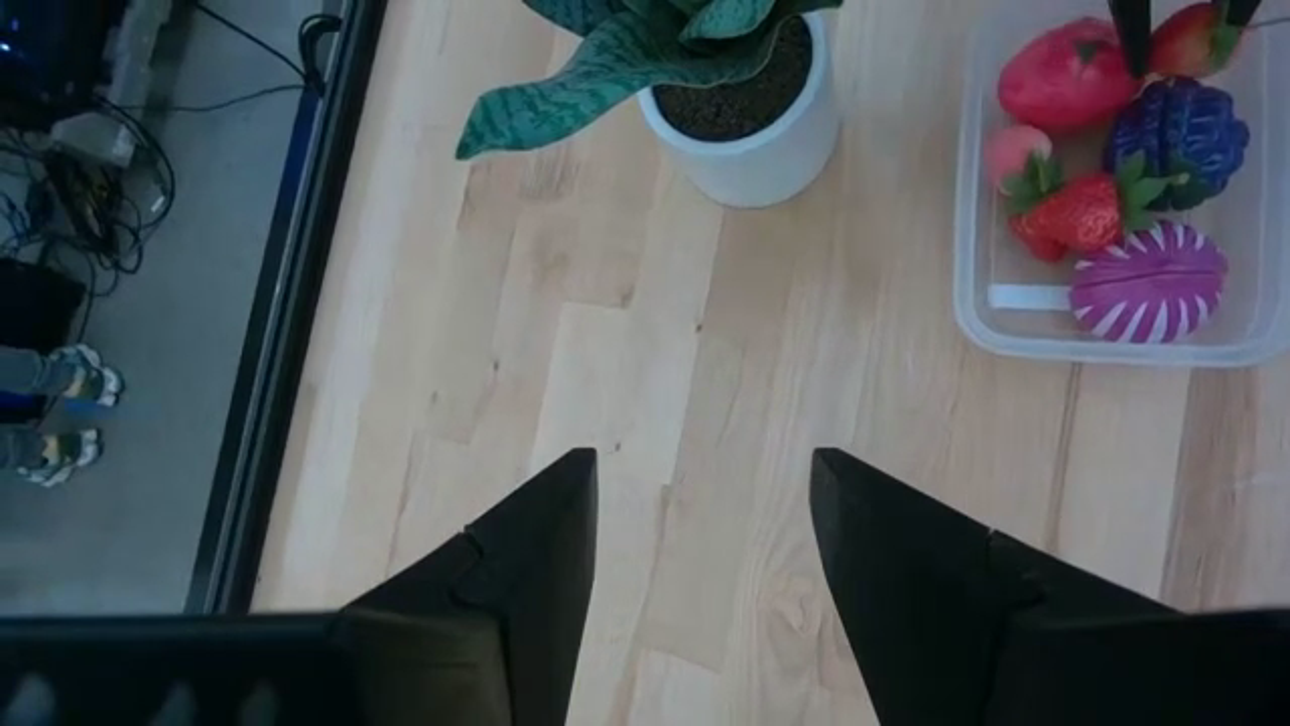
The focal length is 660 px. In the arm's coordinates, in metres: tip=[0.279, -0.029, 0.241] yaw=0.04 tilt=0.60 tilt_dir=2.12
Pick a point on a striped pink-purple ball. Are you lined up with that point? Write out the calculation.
Striped pink-purple ball: pixel (1149, 283)
Going straight down, the gripper lands at: (822, 478)
Error right in the picture ~ 0.141 m
Error up in the picture ~ 0.080 m
Picture right, in the arm's axes = (cos(yaw), sin(yaw)) = (cos(0.04), sin(0.04)) = (0.999, 0.040)
Picture up, in the arm's axes = (-sin(yaw), cos(yaw)) = (-0.040, 0.999)
Move = error right * picture right + error up * picture up = 0.141 * (0.999, 0.040) + 0.080 * (-0.040, 0.999) = (0.138, 0.086) m
Target = tip + move = (0.279, -0.029) + (0.138, 0.086) = (0.417, 0.057) m
Distance to move = sqrt(0.138**2 + 0.086**2) = 0.163 m
Lined up (within 0.02 m)? 0.163 >= 0.02, so no
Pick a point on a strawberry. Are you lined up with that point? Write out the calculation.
Strawberry: pixel (1194, 39)
Going straight down, the gripper lands at: (822, 478)
Error right in the picture ~ 0.169 m
Error up in the picture ~ 0.187 m
Picture right, in the arm's axes = (cos(yaw), sin(yaw)) = (cos(0.04), sin(0.04)) = (0.999, 0.040)
Picture up, in the arm's axes = (-sin(yaw), cos(yaw)) = (-0.040, 0.999)
Move = error right * picture right + error up * picture up = 0.169 * (0.999, 0.040) + 0.187 * (-0.040, 0.999) = (0.161, 0.194) m
Target = tip + move = (0.279, -0.029) + (0.161, 0.194) = (0.440, 0.165) m
Distance to move = sqrt(0.161**2 + 0.194**2) = 0.252 m
Lined up (within 0.02 m)? 0.252 >= 0.02, so no
